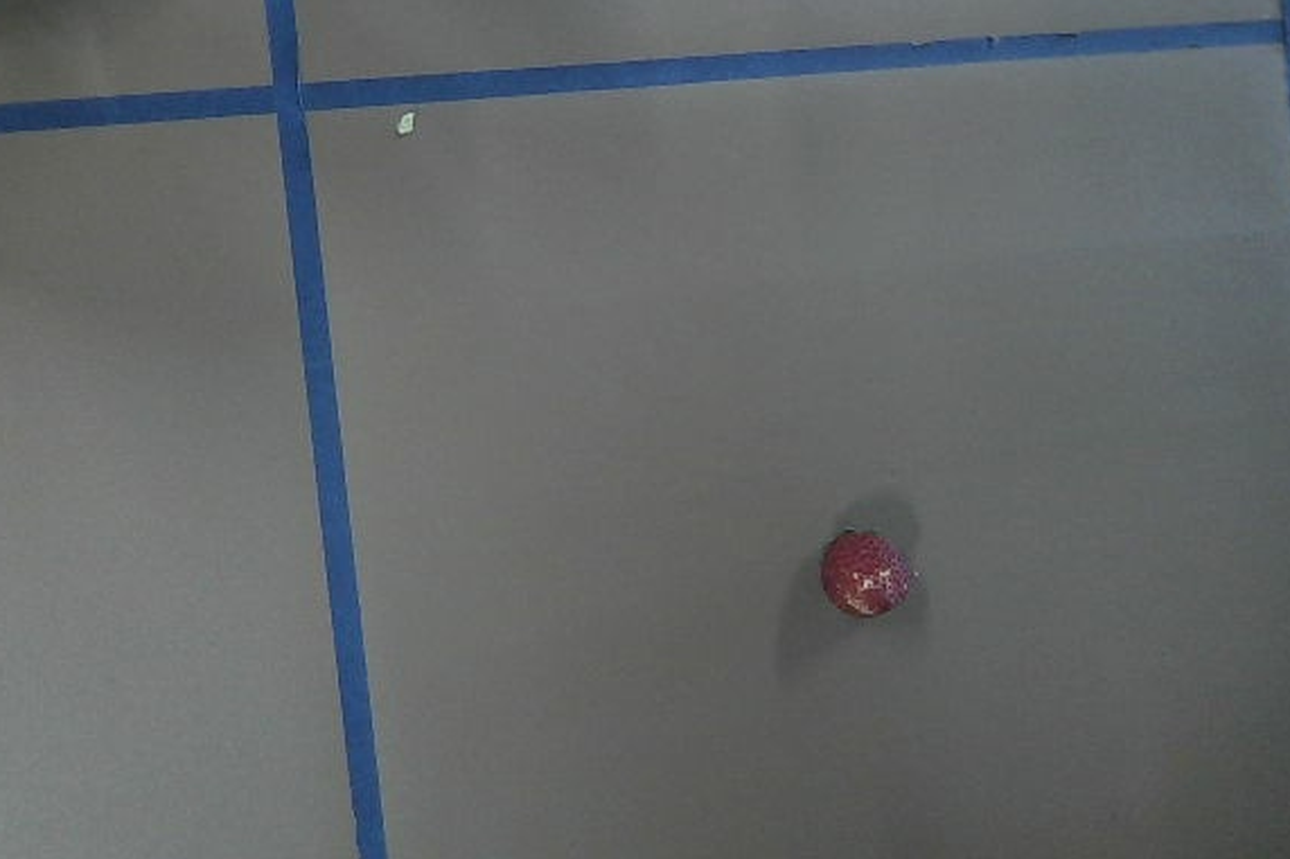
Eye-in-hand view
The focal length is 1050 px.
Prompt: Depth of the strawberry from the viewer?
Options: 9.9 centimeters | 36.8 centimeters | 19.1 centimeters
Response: 36.8 centimeters

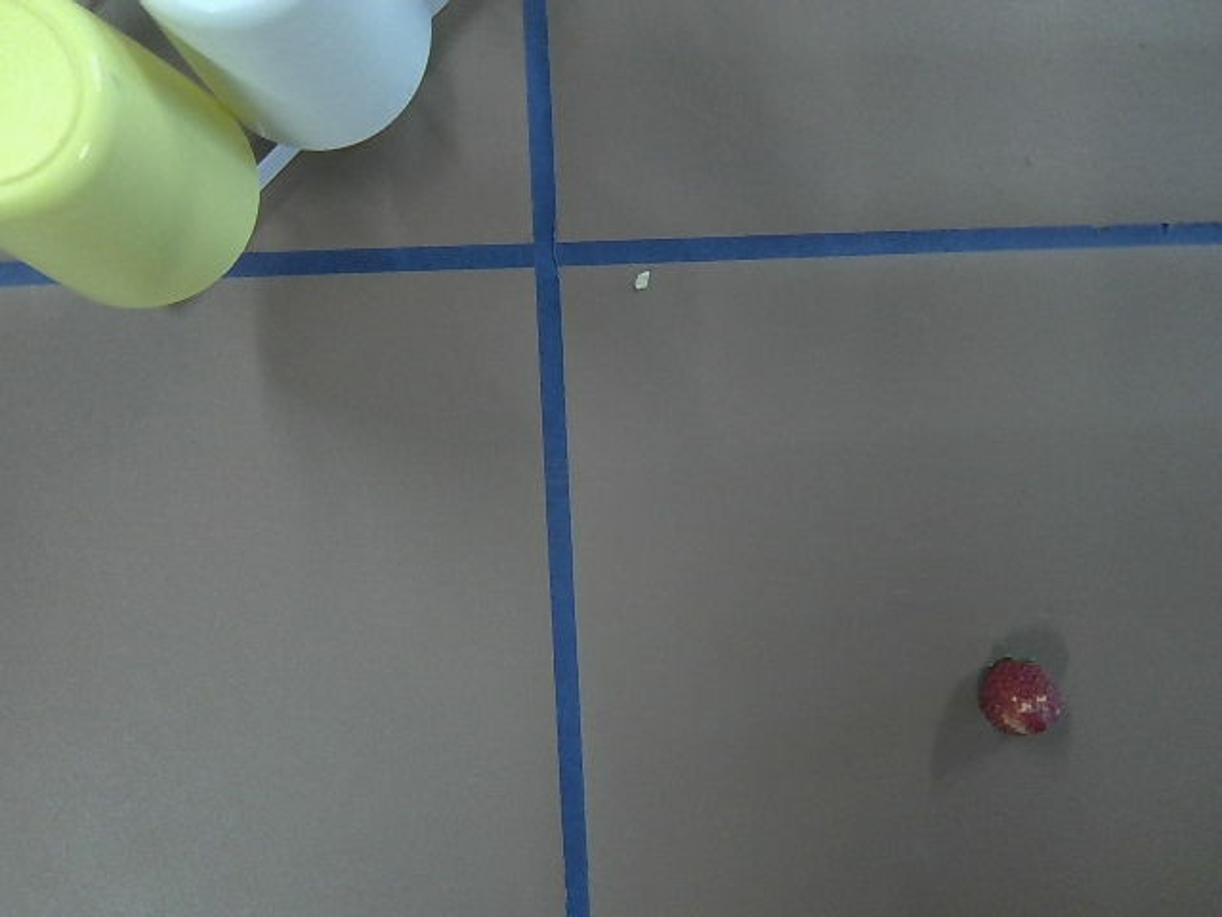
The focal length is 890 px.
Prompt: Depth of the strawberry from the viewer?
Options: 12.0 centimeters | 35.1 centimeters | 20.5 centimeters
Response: 35.1 centimeters

